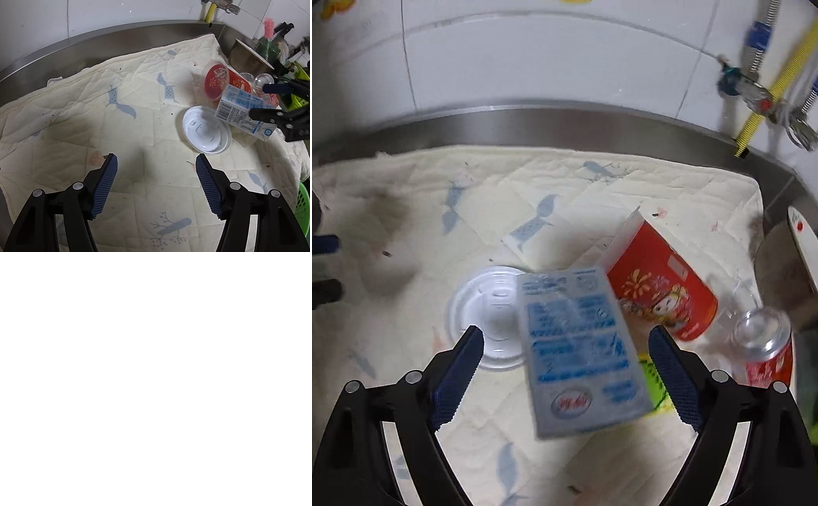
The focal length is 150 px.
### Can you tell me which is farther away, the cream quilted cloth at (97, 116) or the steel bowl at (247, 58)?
The steel bowl.

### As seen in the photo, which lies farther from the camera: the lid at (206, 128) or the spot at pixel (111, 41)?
The lid at (206, 128).

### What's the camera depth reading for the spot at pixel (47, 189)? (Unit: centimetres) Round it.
Approximately 14 centimeters.

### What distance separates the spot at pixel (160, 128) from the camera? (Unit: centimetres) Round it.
Approximately 24 centimeters.

